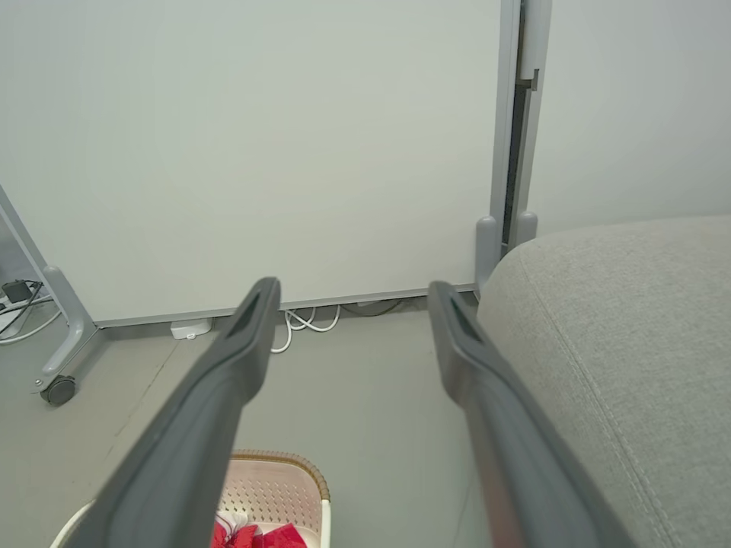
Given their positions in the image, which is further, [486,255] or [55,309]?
[55,309]

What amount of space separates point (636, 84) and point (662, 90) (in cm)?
4.9

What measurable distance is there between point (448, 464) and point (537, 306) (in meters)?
0.345

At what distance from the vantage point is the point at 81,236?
2.503 ft

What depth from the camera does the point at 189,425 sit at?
0.064m

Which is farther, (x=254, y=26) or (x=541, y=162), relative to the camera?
(x=541, y=162)

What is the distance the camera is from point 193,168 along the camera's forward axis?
0.690 metres

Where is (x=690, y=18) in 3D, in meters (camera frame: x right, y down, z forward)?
(0.513, -0.404, 0.559)

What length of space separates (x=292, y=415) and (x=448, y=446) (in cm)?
28.8

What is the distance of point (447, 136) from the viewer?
66.9 centimetres

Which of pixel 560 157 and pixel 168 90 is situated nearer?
pixel 168 90

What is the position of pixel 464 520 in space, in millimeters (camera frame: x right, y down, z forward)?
(139, 347, 520)

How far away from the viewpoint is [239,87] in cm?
61.7

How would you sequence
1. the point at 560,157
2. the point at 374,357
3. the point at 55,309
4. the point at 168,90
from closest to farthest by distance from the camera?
the point at 168,90, the point at 560,157, the point at 374,357, the point at 55,309

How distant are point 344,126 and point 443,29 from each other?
0.218 metres

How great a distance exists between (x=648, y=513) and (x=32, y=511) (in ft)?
2.814

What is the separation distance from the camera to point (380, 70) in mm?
608

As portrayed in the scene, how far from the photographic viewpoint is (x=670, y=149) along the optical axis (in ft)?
2.224

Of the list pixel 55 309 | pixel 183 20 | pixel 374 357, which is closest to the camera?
pixel 183 20

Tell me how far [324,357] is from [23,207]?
2.287 feet

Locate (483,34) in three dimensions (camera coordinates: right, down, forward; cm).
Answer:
(18.7, -38.1, 58.3)

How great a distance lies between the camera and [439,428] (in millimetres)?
642

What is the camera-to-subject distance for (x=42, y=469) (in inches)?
25.52
